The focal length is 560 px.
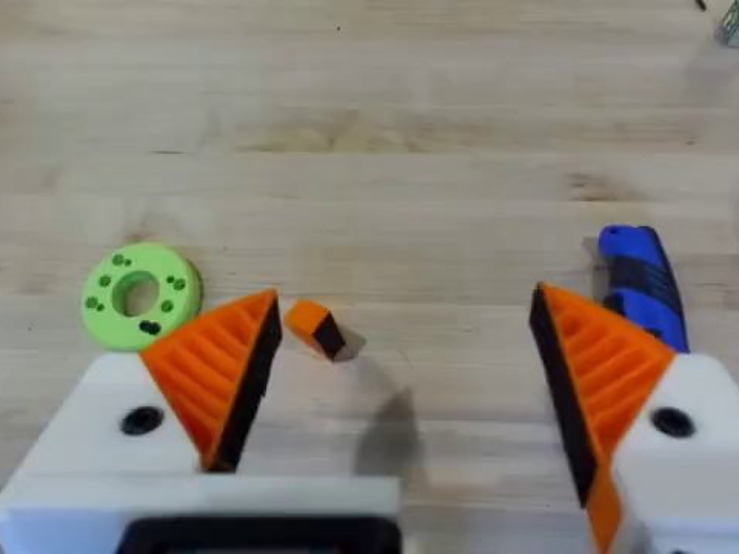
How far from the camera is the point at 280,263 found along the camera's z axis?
0.463m

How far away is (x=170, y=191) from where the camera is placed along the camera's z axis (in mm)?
496

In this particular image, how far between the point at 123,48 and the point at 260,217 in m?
0.243

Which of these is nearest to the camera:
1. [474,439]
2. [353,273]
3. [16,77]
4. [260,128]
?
[474,439]

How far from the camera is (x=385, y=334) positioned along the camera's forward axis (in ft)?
1.426

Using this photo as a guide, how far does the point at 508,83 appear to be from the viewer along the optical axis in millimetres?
504

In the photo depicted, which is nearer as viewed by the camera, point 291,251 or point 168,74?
point 291,251

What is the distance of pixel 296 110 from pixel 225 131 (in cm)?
6.7

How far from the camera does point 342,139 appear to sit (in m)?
0.499

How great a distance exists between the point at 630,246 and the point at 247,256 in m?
0.298

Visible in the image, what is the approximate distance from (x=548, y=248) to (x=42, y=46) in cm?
52.6

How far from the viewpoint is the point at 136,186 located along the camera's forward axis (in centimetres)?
50.0

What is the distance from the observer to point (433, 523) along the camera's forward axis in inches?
15.24

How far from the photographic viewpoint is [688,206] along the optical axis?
17.63 inches

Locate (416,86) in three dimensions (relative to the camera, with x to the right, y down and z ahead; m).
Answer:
(0.043, -0.174, 0.512)

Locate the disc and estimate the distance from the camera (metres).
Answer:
(142, 296), 0.459 metres

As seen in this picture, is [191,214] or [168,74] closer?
[191,214]

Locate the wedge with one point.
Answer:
(314,330)

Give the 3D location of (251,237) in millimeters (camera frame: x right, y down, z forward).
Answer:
(-98, -33, 474)
